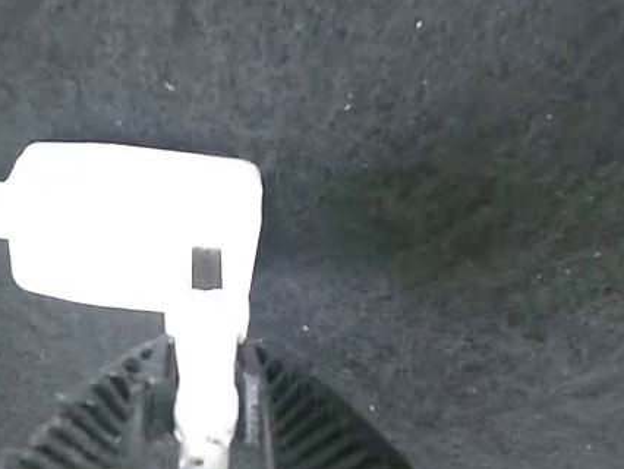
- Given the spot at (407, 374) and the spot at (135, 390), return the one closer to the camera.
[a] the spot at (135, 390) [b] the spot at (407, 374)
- a
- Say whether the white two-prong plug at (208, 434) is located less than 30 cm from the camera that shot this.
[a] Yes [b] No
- a
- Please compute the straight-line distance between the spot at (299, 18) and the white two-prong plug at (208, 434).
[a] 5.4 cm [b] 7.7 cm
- b
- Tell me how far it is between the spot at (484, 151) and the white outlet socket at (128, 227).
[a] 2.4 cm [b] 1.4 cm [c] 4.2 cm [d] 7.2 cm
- d
